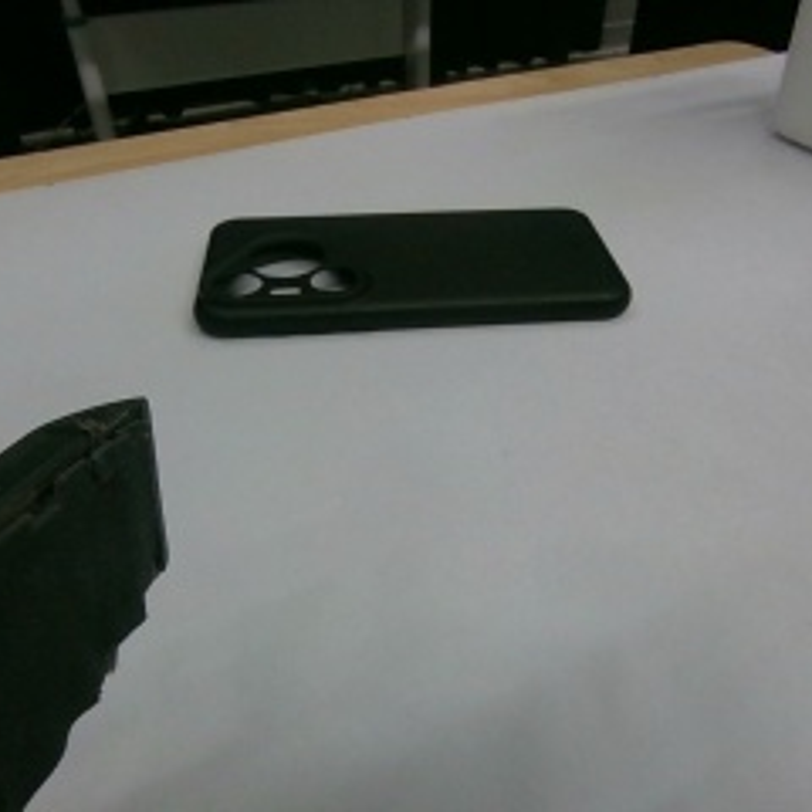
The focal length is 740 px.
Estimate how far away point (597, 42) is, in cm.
253.0
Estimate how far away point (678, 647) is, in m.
0.178
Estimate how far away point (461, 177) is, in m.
0.379
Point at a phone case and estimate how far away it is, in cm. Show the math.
Location: (434, 268)
Edges: (206, 279), (615, 261)
Size in pixels = sqrt((615 - 206)**2 + (279 - 261)**2) = 409 px
Actual size ~ 16.1 cm
Depth = focal length * actual size / size in pixels = 740 * 16.1 / 409 = 29.1 cm
